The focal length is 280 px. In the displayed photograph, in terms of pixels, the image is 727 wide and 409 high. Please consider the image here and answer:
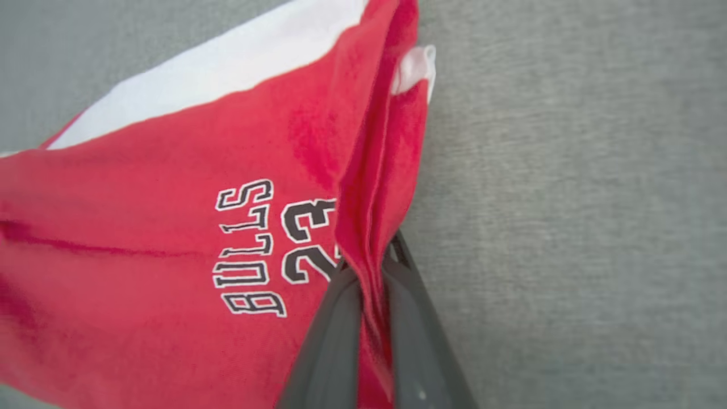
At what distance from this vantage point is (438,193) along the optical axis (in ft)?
0.33

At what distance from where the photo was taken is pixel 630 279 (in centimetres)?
8.4

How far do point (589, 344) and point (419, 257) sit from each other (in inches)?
2.34

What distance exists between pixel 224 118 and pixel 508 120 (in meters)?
0.11

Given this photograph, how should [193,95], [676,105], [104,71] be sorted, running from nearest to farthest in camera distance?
[676,105]
[193,95]
[104,71]

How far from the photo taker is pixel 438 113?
0.10 m

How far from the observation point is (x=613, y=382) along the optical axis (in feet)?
0.28

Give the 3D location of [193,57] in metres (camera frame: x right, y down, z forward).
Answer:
(-0.083, -0.071, 0.135)

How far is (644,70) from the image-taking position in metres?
0.08

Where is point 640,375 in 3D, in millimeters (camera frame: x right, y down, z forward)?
(86, 54, 82)

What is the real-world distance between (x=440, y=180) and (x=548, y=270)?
45 millimetres

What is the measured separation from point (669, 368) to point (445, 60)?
12.3cm

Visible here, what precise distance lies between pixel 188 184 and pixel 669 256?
17.7 cm

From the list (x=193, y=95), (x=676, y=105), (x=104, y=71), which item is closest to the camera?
(x=676, y=105)

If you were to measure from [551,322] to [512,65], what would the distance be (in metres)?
0.09

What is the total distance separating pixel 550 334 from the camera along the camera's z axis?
0.09 meters

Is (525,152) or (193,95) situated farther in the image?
(193,95)

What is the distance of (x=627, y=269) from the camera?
0.275ft

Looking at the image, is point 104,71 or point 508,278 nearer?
point 508,278

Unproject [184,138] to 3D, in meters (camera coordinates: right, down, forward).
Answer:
(-0.078, -0.028, 0.122)

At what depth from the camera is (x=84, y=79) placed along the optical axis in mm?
166

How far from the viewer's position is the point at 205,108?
0.401ft

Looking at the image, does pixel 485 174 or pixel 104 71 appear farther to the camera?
pixel 104 71
